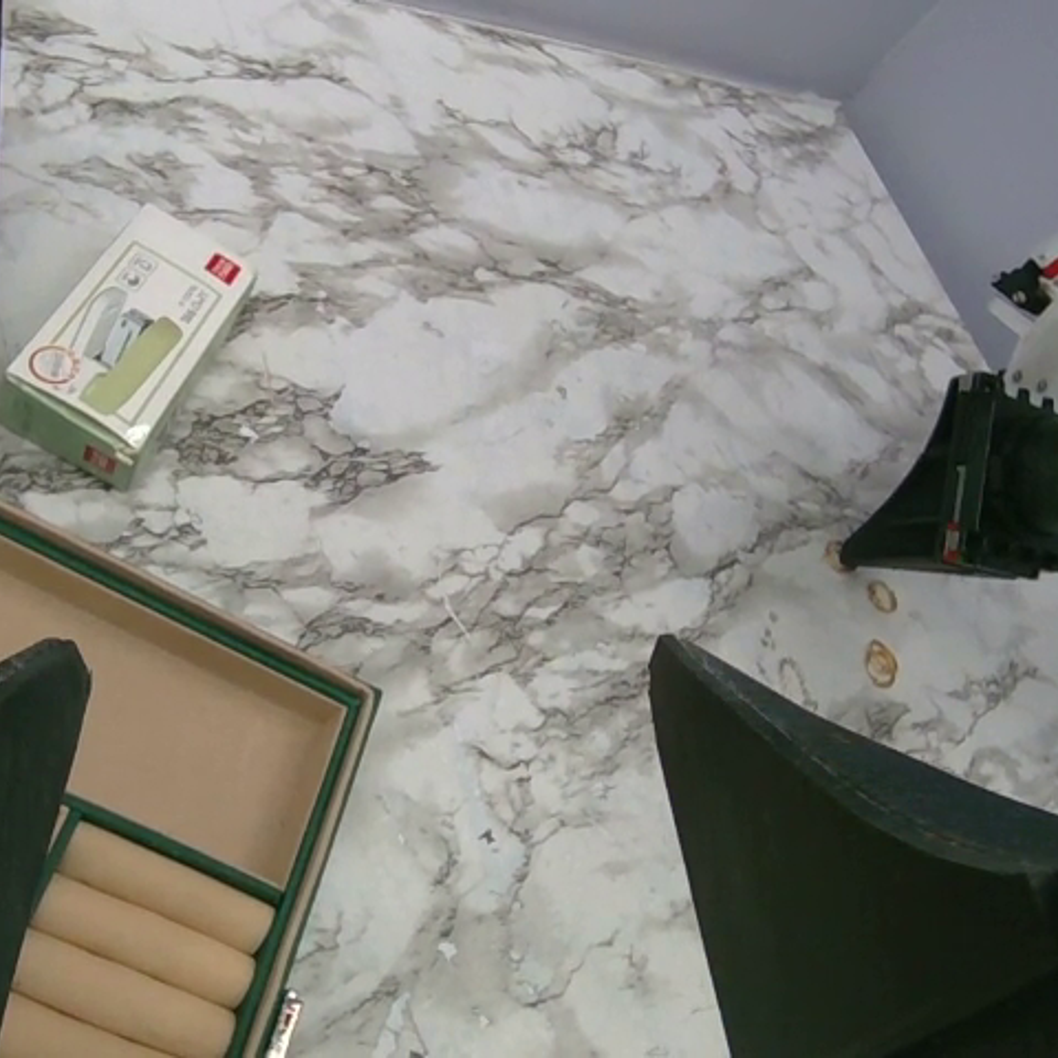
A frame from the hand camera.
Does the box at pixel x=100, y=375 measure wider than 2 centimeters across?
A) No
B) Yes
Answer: B
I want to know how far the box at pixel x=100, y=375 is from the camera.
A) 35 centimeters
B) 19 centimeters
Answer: A
